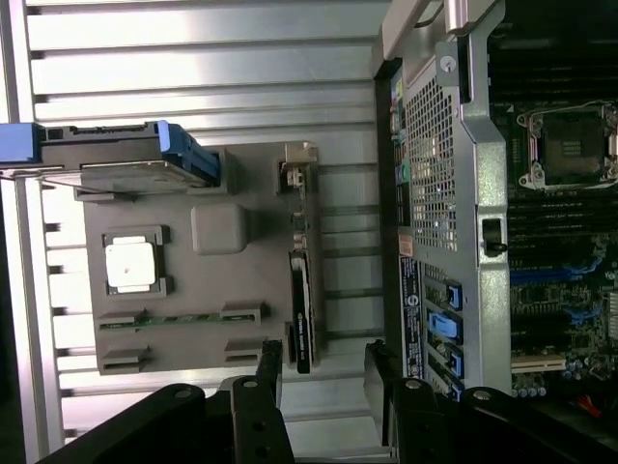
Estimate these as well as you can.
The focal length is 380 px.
Measured from the camera, the farther of the gpu at column 300, row 309 and the spot at column 605, row 209 is the spot at column 605, row 209.
Of the spot at column 460, row 45 and the spot at column 151, row 261, the shallower in depth is the spot at column 460, row 45.
The estimated distance from the gpu at column 300, row 309 to the tray at column 223, row 281 is 0.105 m.
